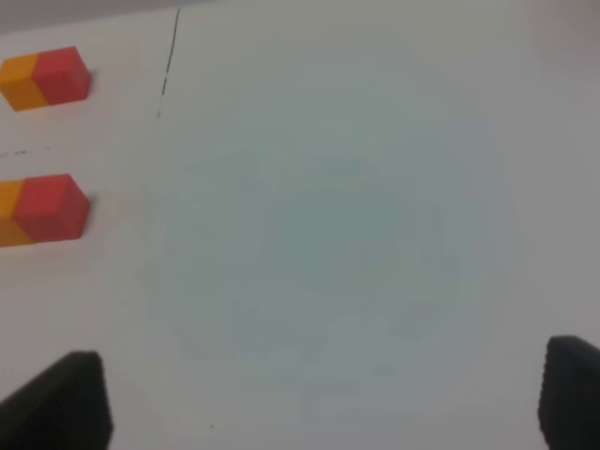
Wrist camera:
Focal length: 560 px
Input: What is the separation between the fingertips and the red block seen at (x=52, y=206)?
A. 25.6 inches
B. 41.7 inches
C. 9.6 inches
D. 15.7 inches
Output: D.
